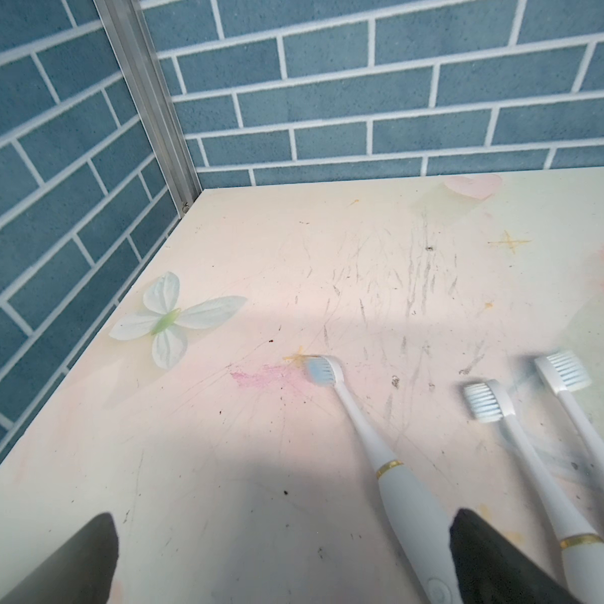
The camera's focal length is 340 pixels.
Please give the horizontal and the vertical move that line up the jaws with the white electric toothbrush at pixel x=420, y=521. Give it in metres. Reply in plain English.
Move the gripper 0.064 metres right and 0.061 metres down.

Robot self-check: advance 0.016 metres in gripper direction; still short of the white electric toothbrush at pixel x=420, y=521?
Yep.

